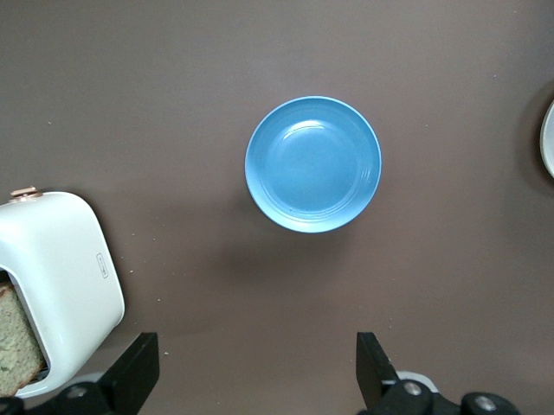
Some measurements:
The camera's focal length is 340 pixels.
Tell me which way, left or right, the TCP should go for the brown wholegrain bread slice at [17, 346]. Going by the photo, left.
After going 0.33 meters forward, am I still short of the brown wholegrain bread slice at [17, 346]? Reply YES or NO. NO
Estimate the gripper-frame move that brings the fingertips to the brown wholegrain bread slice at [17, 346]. Move 0.277 meters left, 0.103 meters down and 0.192 meters forward.
